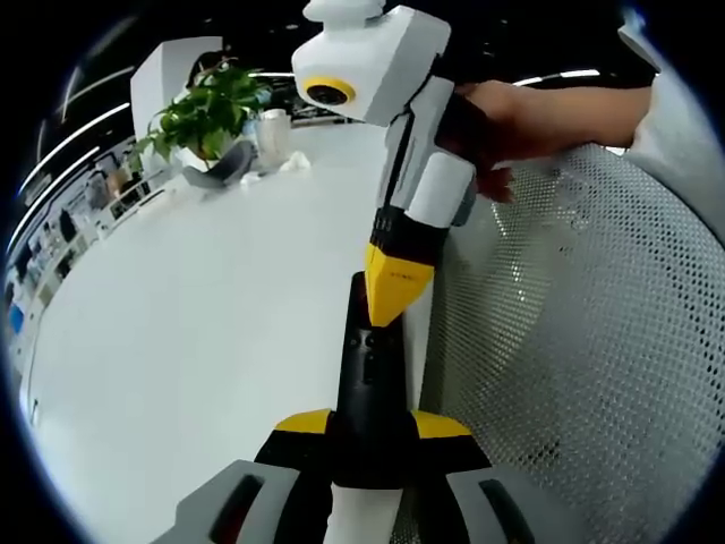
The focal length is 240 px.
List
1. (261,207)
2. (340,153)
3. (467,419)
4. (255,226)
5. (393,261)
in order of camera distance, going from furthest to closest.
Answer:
(340,153) → (261,207) → (255,226) → (467,419) → (393,261)

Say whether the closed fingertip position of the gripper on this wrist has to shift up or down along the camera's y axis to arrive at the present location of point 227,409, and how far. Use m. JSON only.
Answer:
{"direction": "down", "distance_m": 0.024}

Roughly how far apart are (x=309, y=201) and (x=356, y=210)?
0.259 feet

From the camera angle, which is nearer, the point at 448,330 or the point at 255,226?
the point at 448,330

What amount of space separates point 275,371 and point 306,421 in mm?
63

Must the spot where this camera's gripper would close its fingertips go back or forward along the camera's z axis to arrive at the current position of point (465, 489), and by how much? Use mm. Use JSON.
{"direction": "back", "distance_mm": 79}

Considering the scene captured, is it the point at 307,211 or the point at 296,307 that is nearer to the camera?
the point at 296,307

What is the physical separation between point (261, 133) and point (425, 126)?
1.628 feet

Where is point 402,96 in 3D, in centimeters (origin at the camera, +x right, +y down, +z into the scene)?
(1.3, -9.5, 8.8)

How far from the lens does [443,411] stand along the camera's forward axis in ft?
0.474

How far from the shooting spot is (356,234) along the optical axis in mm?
250

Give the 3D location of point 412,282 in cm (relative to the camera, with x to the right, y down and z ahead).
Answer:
(1.7, -0.4, 11.0)

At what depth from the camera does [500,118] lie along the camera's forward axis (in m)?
0.086

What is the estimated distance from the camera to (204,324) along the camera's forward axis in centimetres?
16.4

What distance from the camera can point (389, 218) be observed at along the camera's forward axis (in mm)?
103

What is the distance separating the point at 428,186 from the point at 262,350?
145 mm

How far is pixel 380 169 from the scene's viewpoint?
416mm

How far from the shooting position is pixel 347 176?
0.389 meters

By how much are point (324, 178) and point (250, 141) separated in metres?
0.257

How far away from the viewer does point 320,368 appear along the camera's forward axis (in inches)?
5.63

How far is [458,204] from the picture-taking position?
8.7 centimetres

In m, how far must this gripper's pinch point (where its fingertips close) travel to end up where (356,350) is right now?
0.020

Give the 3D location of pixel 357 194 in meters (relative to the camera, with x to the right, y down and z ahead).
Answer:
(-0.026, -0.141, 0.326)

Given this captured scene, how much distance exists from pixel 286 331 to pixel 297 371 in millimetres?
34

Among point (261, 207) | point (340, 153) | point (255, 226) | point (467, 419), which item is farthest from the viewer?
point (340, 153)

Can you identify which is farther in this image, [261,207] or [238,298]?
[261,207]

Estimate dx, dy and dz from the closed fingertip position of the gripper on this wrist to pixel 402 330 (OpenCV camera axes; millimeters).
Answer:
(20, -27, 23)
